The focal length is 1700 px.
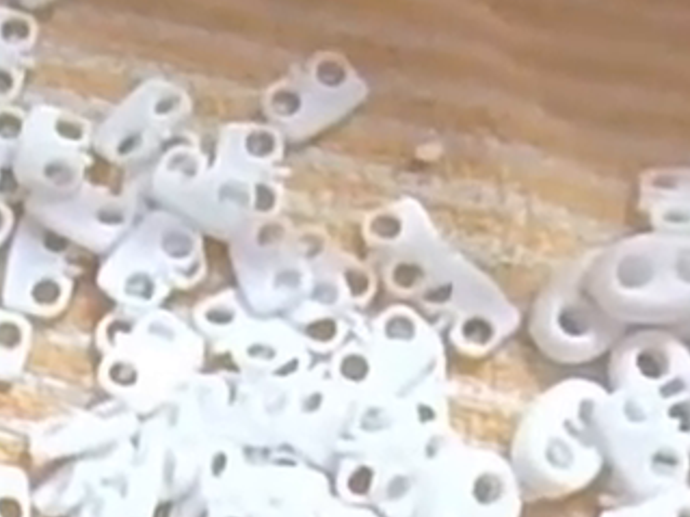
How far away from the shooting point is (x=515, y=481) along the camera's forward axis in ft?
0.93

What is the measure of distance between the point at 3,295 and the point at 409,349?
0.07 metres

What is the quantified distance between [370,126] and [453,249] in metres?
0.03

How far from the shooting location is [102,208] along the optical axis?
29.2cm

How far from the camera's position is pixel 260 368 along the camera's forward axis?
0.939ft

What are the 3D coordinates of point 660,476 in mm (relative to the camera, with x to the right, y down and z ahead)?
(52, 36, 289)

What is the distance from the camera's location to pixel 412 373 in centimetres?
29.1

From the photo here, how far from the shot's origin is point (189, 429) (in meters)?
0.28

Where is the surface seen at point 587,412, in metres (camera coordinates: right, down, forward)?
(0.040, 0.026, 0.287)

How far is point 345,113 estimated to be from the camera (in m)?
0.31

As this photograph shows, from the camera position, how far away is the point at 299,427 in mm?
282

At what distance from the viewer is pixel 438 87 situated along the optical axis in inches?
12.26

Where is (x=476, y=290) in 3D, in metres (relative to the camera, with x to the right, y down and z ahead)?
(0.022, 0.006, 0.297)

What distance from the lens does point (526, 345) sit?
296 mm
